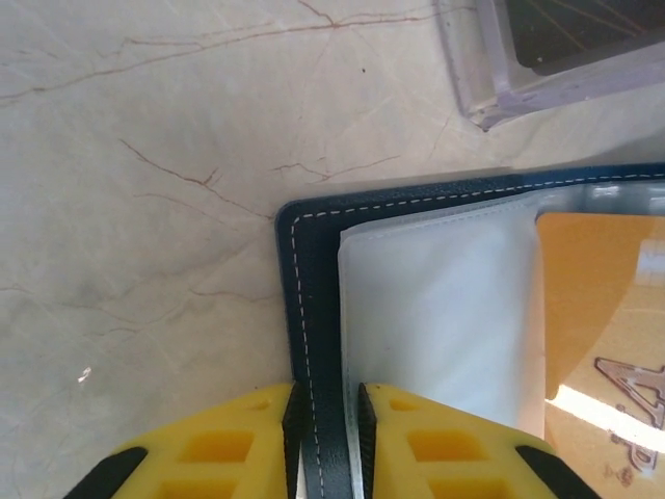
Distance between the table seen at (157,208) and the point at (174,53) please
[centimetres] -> about 2.8cm
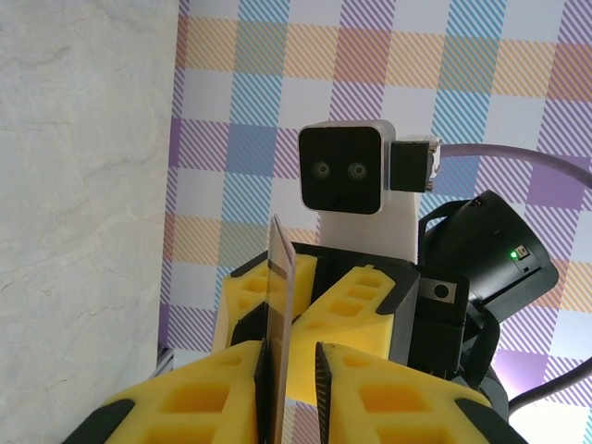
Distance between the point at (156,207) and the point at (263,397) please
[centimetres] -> about 53.4cm
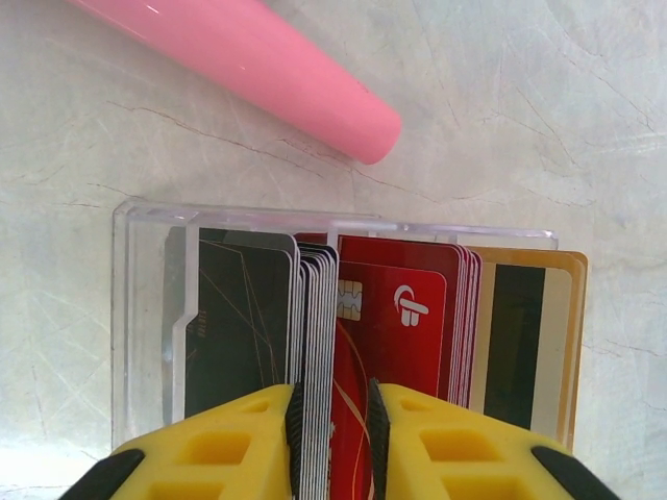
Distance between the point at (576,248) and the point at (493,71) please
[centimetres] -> about 10.7cm
